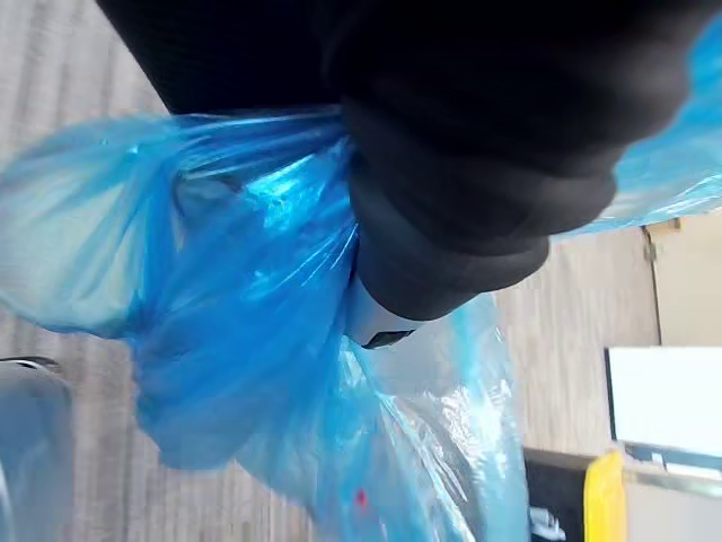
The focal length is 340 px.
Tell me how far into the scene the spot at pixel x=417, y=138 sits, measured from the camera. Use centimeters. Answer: Roughly 5.6 centimeters
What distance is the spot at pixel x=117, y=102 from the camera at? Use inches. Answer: Roughly 21.5 inches
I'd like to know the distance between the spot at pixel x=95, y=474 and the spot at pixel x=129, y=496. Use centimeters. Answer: Roughly 6.0 centimeters
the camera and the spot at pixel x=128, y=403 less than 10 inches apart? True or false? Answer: False
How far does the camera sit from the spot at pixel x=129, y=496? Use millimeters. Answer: Roughly 501 millimeters
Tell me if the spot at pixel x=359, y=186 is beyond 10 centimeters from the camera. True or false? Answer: False
